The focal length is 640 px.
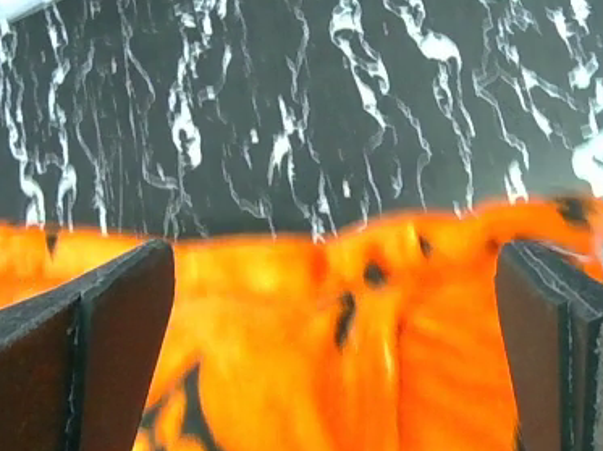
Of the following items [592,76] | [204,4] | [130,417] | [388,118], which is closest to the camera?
[130,417]

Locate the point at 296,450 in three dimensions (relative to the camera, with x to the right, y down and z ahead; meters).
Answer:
(-0.001, 0.075, 0.220)

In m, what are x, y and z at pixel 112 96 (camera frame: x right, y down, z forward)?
(-0.165, -0.114, 0.570)

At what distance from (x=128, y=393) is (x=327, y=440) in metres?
0.111

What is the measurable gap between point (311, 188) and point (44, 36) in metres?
0.321

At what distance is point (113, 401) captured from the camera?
11.6 centimetres

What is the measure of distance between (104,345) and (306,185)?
1.229 ft

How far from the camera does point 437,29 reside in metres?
0.443

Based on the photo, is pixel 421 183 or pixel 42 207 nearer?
pixel 421 183

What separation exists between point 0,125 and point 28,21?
103mm

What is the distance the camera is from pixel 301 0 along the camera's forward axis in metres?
0.495

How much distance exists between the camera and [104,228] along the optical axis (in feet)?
1.840

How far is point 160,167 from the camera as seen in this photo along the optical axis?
1.772 feet

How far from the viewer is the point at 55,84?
0.600 meters

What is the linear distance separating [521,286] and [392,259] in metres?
0.143

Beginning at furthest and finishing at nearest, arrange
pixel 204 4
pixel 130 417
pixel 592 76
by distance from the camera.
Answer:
pixel 204 4 → pixel 592 76 → pixel 130 417

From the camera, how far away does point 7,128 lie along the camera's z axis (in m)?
0.622

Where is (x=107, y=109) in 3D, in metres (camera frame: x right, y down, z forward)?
(-0.169, -0.103, 0.571)

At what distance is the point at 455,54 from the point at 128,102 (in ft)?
0.940

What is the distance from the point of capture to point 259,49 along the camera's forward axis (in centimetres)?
50.8

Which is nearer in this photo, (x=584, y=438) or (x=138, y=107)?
(x=584, y=438)

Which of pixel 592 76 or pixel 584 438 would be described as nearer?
pixel 584 438

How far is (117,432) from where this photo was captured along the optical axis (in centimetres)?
11.8
